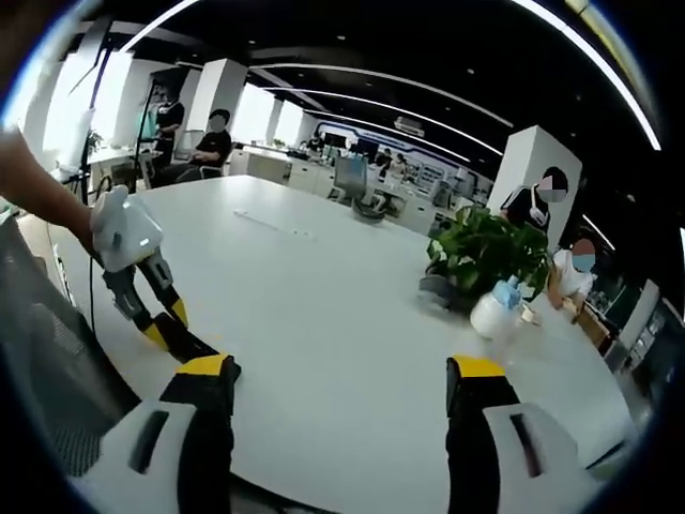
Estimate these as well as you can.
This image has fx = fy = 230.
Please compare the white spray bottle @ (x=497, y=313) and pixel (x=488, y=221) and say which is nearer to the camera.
the white spray bottle @ (x=497, y=313)
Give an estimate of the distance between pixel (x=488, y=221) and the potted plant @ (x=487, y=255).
12.2 centimeters
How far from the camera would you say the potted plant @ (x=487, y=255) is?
47.4 centimeters
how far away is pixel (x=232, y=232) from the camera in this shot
58.5 centimeters
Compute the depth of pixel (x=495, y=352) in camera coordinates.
41.1 centimeters
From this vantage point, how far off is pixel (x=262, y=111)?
453.7 centimeters
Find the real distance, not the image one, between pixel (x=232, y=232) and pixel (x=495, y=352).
75.7 centimeters
